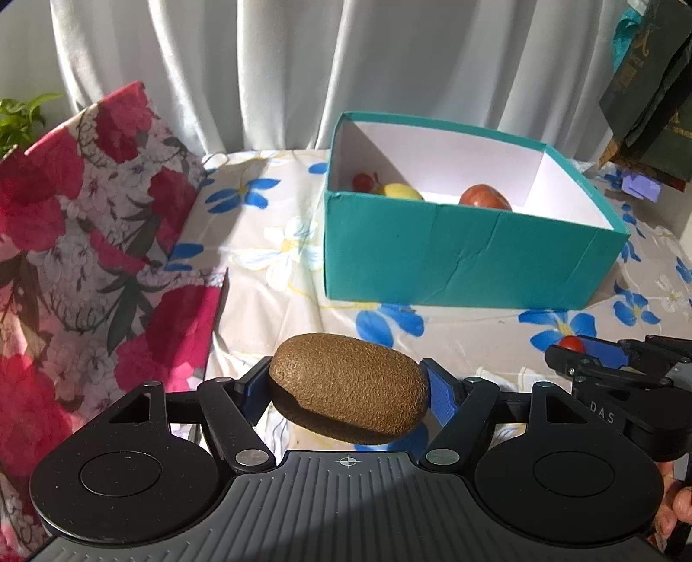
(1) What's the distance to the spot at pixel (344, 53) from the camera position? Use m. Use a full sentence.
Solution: The spot at pixel (344, 53) sits 0.387 meters from the camera.
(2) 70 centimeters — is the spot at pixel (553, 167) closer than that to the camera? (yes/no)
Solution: Yes
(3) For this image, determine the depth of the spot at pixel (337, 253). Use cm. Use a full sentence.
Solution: In this image, the depth of the spot at pixel (337, 253) is roughly 25.3 centimeters.
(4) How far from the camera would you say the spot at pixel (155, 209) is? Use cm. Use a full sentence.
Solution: The range from the camera to the spot at pixel (155, 209) is 31.9 centimeters.
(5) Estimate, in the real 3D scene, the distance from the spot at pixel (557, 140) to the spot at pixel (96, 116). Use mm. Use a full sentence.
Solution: The direct distance between the spot at pixel (557, 140) and the spot at pixel (96, 116) works out to 807 millimeters.
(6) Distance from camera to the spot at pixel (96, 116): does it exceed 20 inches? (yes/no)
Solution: No
